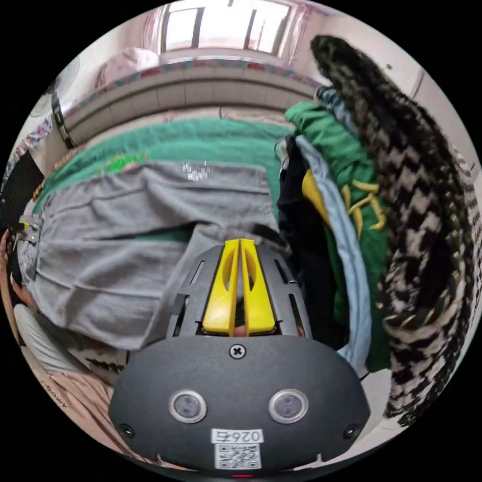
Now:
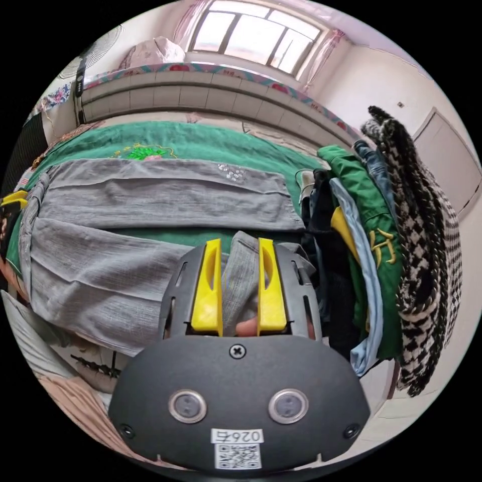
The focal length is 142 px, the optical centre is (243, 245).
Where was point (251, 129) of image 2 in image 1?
[229, 113]
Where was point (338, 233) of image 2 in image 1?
[309, 201]
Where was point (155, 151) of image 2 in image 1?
[131, 159]
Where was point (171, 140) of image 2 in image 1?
[146, 144]
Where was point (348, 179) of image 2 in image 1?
[310, 131]
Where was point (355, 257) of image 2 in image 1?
[330, 229]
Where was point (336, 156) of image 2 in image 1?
[298, 111]
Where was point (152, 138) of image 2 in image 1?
[129, 147]
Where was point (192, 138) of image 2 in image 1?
[165, 137]
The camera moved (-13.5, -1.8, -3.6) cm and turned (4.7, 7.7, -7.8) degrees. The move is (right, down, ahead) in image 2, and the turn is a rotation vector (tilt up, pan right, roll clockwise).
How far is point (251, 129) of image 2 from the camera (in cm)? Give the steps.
Match in image 1: (229, 113)
Lens distortion: too large to triangulate
Depth by eye ≈ 81.0 cm
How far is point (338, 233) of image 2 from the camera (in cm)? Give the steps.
Match in image 1: (309, 201)
Lens distortion: too large to triangulate
Depth by eye ≈ 30.3 cm
